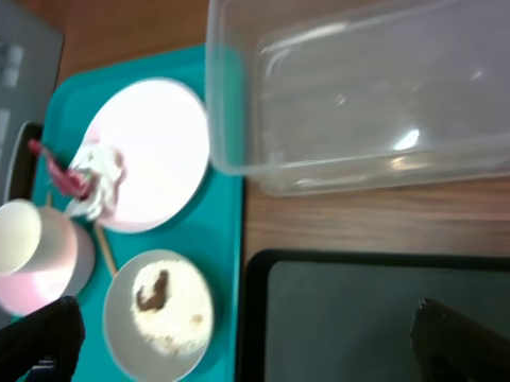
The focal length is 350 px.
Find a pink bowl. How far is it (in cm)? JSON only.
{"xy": [26, 291], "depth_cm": 40.3}
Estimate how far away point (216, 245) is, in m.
0.362
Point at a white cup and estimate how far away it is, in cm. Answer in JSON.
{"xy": [26, 237], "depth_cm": 35.9}
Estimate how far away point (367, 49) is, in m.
0.347
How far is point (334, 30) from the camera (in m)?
0.362
